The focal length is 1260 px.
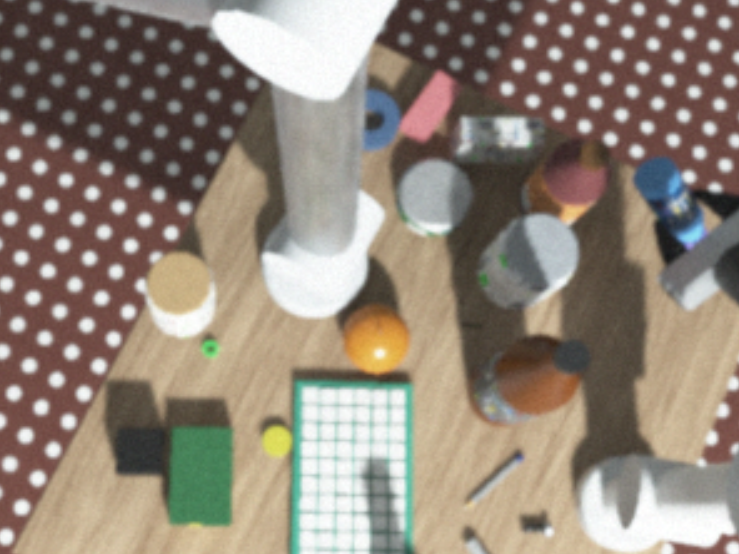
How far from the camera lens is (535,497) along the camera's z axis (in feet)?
4.601

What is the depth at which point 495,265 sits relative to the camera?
1.356 meters

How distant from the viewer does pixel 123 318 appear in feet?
7.266

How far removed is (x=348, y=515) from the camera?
53.47 inches

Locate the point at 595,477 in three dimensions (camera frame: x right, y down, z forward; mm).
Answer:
(241, 215, 1379)

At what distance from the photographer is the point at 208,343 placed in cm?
138.5

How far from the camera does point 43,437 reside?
7.081 ft

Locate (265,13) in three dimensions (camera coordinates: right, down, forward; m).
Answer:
(-0.059, -0.149, 0.704)

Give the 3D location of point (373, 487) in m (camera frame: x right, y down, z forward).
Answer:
(0.003, 0.226, 1.367)

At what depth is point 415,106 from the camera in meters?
1.440

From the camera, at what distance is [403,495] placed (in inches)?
54.02

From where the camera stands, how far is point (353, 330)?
1.358m
